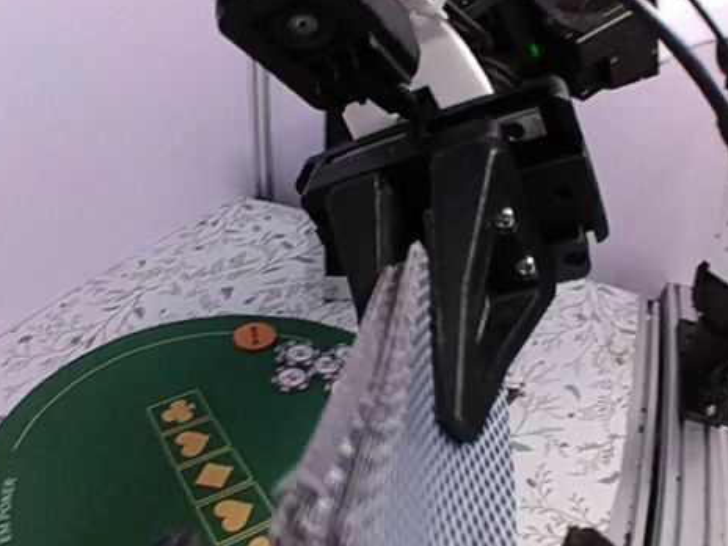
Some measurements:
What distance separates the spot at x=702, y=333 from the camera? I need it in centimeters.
It's 51.2 cm away.
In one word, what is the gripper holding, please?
Fabric
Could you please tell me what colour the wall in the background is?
Pale lavender
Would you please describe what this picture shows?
A black robotic gripper holds a piece of light-coloured fabric above a table with a leafy-patterned cover and a green poker mat with chips on it.
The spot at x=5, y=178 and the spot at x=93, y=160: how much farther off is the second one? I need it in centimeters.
by 11.8 cm
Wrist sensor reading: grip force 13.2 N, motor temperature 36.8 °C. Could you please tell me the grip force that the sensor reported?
The reported grip force is 13.2 N.
